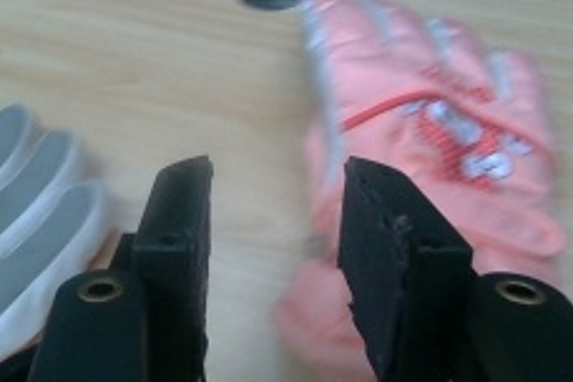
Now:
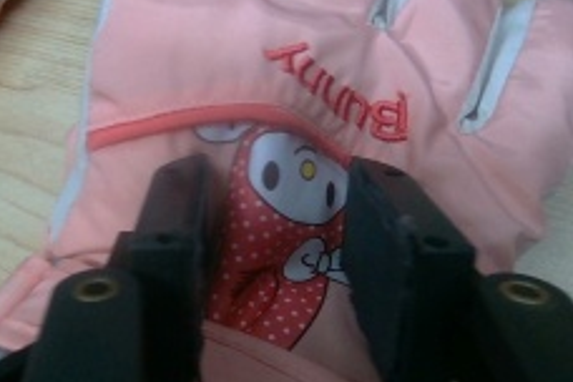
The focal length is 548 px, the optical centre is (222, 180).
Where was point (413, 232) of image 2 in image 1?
on the gripper
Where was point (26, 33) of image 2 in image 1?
hidden
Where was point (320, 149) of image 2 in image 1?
moved
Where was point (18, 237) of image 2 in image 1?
out of view
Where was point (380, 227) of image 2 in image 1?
on the gripper
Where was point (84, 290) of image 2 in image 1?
on the gripper
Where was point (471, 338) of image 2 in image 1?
on the gripper
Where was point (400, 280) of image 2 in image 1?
on the gripper
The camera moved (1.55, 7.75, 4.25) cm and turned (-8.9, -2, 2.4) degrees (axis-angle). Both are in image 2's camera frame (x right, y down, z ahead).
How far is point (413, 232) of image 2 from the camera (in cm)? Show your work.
In image 1: it moves with the camera, so can't triangulate
Estimated depth ≈ 7.3 cm
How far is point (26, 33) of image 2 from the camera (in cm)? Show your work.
In image 1: hidden, so can't triangulate
Estimated depth ≈ 18.0 cm
